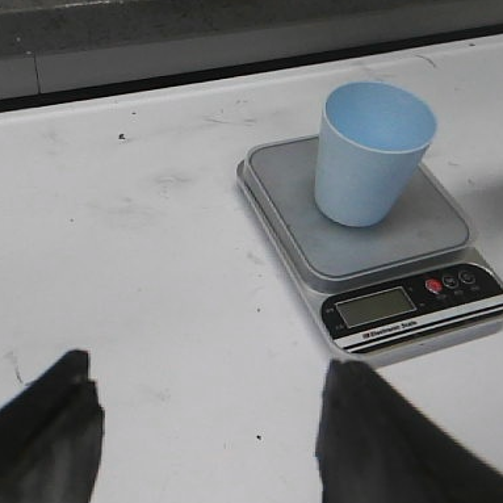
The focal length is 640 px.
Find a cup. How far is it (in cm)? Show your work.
Position in the image: (376, 130)
Endpoints: (329, 218), (395, 86)
Size in the image = √((395 - 329)² + (218 - 86)²) = 148 px
Real size ≈ 10.1 cm
Distance = focal length · real size / size in the image = 640 · 10.1 / 148 = 43.7 cm
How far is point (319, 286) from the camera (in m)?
0.446
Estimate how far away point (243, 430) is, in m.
0.400
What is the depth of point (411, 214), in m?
0.487
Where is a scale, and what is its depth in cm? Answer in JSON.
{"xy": [399, 288], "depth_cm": 45.7}
